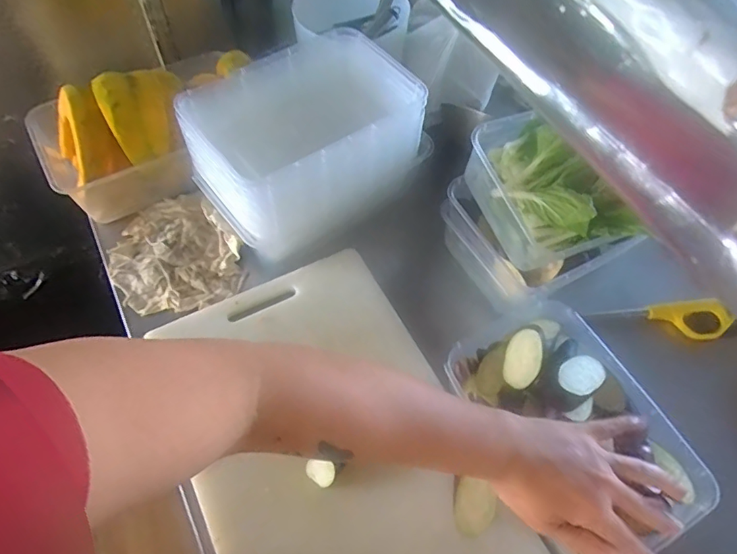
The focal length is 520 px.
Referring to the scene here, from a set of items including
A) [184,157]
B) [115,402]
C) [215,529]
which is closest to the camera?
[115,402]

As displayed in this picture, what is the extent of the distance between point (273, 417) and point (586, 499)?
0.778 ft

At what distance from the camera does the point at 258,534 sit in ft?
1.442

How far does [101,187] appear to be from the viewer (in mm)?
567

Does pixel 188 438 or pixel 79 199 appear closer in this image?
pixel 188 438

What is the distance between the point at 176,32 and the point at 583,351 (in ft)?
2.132

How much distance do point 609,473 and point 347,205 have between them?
0.354 m

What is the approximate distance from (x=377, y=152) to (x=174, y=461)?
1.222 feet

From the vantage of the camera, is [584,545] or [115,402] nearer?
[115,402]

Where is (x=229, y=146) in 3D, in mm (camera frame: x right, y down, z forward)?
(-146, -137, 540)

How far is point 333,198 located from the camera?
0.543 meters

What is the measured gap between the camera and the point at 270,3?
33.20 inches

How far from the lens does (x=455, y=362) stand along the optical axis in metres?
0.489

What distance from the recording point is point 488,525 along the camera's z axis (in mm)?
434

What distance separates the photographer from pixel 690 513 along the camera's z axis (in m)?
0.434

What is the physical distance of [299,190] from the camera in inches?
19.61

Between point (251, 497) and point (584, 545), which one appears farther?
point (251, 497)

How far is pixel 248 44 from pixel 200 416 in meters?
0.765

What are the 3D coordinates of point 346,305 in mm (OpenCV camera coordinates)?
(-23, 31, 550)

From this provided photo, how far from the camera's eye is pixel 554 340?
1.668 feet

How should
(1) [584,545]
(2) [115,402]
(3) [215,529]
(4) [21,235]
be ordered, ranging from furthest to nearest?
(4) [21,235], (3) [215,529], (1) [584,545], (2) [115,402]

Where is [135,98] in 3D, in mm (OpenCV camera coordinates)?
(-241, -185, 535)

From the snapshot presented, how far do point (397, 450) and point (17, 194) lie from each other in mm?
754
